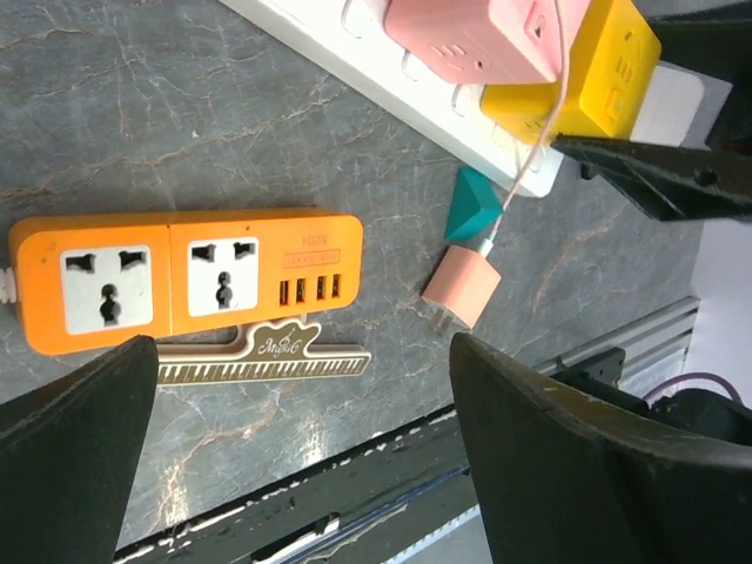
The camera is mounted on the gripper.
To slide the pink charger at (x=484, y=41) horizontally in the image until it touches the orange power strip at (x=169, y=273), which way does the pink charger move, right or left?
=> Left
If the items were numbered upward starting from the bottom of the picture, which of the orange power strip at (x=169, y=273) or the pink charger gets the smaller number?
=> The orange power strip
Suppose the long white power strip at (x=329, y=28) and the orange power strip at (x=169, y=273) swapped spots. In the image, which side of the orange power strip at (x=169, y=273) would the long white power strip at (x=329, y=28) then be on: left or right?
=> Left
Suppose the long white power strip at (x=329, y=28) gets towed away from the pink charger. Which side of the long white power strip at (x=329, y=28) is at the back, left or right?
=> Right
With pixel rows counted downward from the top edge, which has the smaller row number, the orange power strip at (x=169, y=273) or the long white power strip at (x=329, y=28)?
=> The long white power strip
